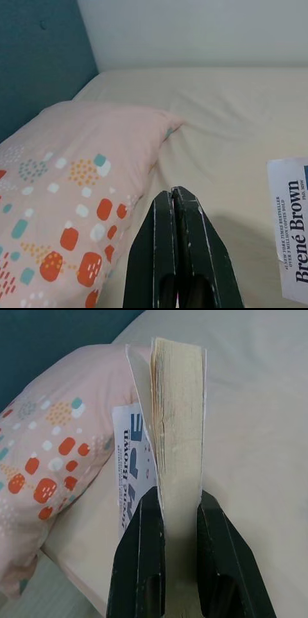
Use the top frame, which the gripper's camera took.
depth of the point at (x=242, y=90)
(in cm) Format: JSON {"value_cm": 78.9}
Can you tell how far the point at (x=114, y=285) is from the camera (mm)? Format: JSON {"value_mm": 431}
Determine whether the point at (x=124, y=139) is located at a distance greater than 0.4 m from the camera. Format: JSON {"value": true}
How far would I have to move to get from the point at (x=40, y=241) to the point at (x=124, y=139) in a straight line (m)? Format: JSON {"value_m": 0.251}
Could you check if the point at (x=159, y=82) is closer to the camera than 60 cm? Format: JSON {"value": false}
